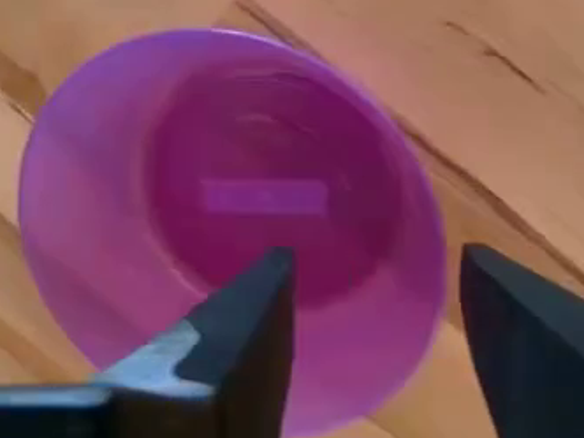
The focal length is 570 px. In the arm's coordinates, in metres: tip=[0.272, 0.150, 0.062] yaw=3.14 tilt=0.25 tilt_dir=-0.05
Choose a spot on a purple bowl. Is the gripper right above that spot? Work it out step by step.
Purple bowl: pixel (227, 211)
Where the gripper would land: (420, 159)
Error right in the image: about -0.060 m
Error up in the image: about -0.020 m
Image right, in the arm's axes = (cos(yaw), sin(yaw)) = (cos(3.14), sin(3.14)) = (-1.000, 0.002)
Image up, in the arm's axes = (-sin(yaw), cos(yaw)) = (-0.002, -1.000)
Move = error right * image right + error up * image up = -0.060 * (-1.000, 0.002) + (-0.020) * (-0.002, -1.000) = (0.060, 0.020) m
Goal = tip + move = (0.272, 0.150) + (0.060, 0.020) = (0.332, 0.170) m
Length of the move = sqrt(0.060^2 + 0.020^2) = 0.063 m
Lined up (within 0.02 m)? 0.063 >= 0.02, so no
